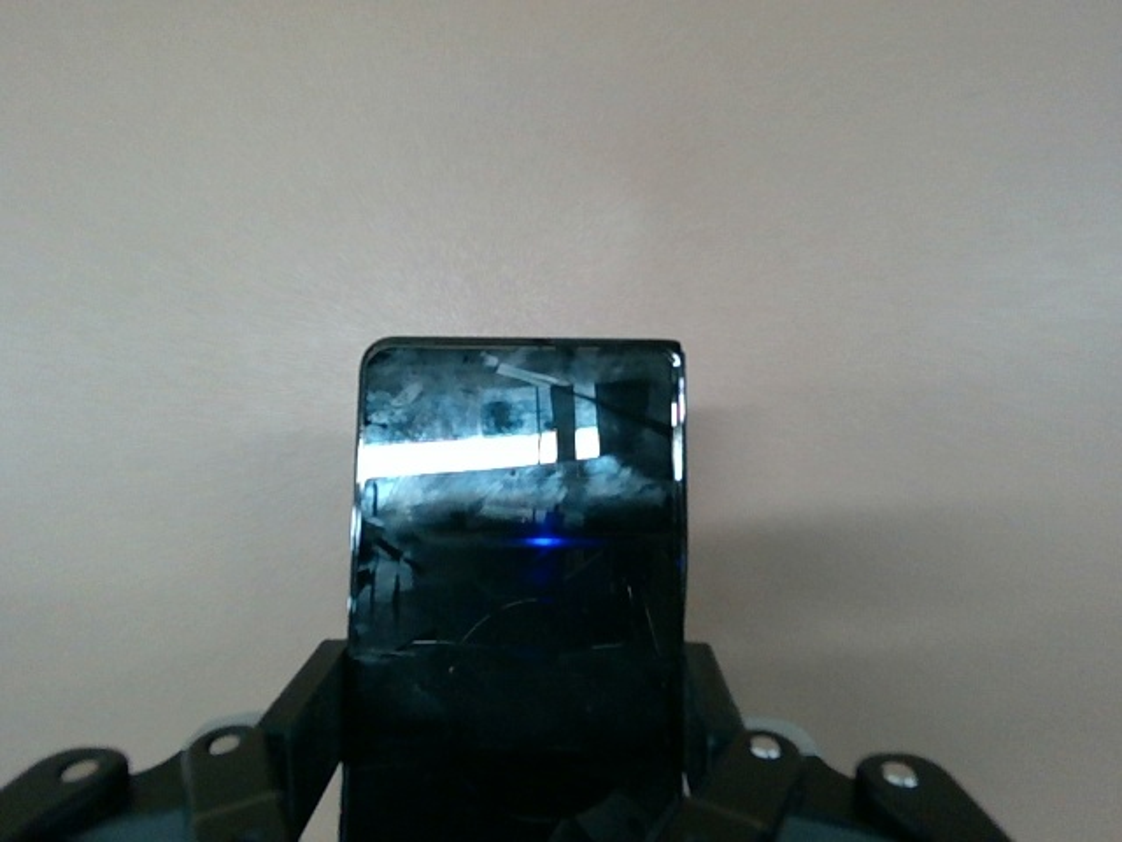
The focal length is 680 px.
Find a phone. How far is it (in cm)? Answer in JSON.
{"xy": [516, 609], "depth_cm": 14.9}
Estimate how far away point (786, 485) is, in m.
0.236
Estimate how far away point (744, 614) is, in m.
0.234
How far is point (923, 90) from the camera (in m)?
0.240
